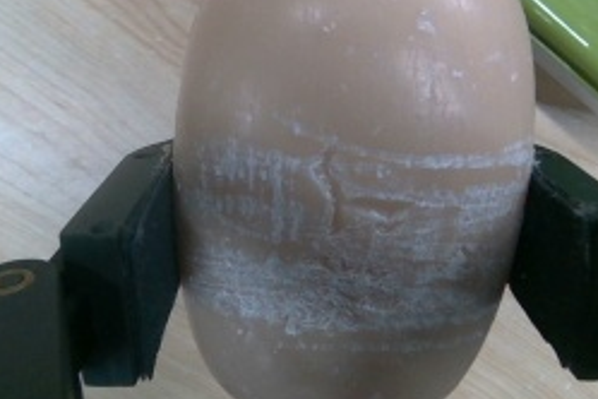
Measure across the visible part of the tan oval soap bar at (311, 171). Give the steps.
Physical span ≈ 5.5 cm
Edge pixels: (172, 164), (527, 183)
Apparent span = √((527 − 172)² + (183 − 164)²) = 356 px
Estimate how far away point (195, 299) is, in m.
0.084
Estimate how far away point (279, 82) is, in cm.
6.8
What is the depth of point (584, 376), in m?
0.075
